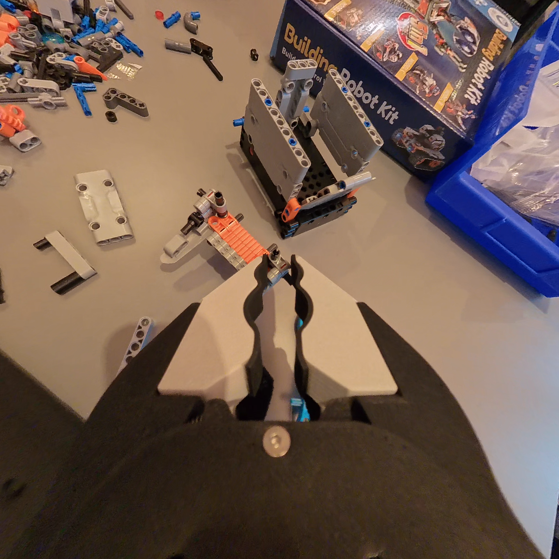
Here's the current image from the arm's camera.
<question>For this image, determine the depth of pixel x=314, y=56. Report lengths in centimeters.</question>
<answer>23.6</answer>
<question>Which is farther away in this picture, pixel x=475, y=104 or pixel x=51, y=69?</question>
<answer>pixel x=475, y=104</answer>
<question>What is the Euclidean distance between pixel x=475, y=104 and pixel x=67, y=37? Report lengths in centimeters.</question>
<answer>39.3</answer>
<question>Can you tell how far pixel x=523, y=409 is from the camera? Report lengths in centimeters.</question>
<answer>22.4</answer>
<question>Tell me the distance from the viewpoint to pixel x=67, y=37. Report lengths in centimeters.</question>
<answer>20.6</answer>
